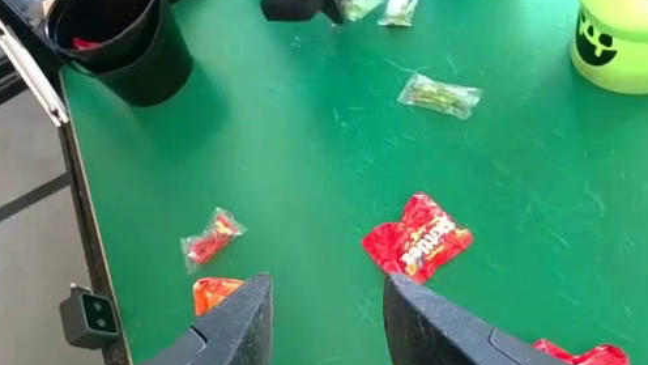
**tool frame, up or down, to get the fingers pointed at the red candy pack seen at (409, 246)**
down

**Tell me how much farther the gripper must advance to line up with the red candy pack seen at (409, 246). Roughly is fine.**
26 centimeters

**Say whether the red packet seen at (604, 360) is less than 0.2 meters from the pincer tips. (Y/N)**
N

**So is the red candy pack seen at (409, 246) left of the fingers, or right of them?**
right

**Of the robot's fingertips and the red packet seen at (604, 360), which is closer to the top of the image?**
the robot's fingertips

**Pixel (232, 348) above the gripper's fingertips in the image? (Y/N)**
N

